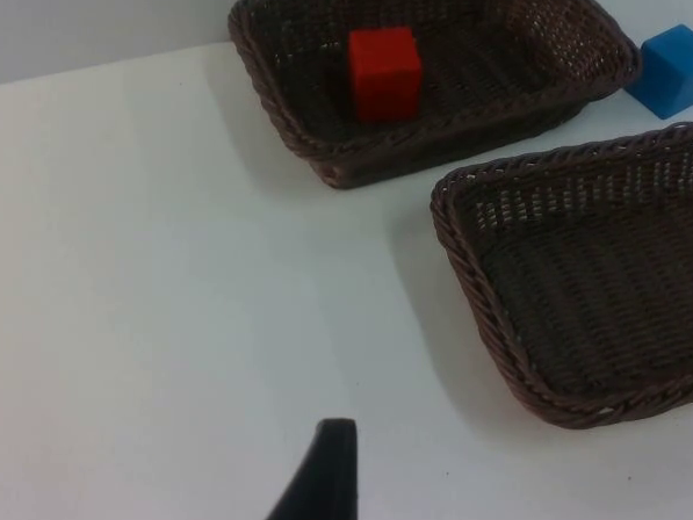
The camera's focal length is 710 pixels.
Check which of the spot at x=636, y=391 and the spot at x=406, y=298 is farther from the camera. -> spot at x=406, y=298
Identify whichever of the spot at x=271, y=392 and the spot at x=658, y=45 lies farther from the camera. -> spot at x=658, y=45
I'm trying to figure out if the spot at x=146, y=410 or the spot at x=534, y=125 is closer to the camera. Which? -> spot at x=146, y=410
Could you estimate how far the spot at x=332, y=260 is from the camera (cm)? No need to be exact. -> 52
